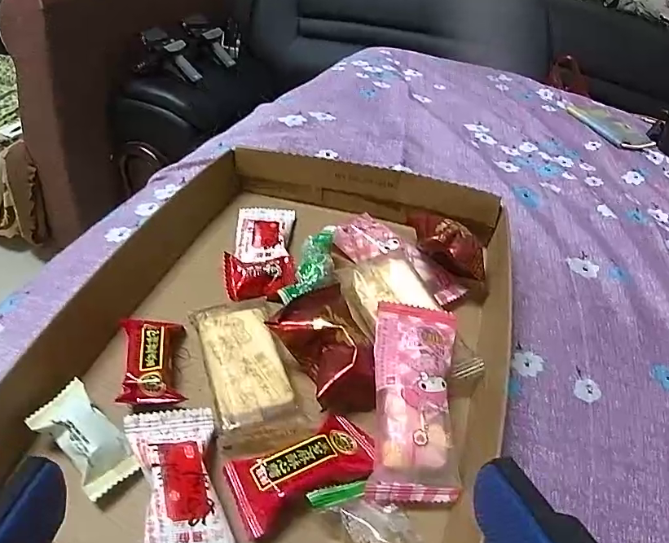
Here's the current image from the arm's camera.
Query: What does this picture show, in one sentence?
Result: It shows an open gripper over a cardboard tray of assorted wrapped treats on a flowery purple cloth.
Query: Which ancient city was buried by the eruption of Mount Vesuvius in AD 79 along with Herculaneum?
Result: Pompeii
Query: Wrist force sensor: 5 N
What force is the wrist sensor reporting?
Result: 5 N
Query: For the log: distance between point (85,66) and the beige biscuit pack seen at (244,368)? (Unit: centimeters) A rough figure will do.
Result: 125 centimeters
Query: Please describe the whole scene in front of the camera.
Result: A shallow cardboard box full of individually wrapped sweets and snacks sits on a purple cloth with white and blue flowers. The wrappers are red, pink, green, white and clear, and two dark blue gripper tips show at the bottom corners. Behind the cloth is black, leather-like seating.
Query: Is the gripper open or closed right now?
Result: The gripper is open.
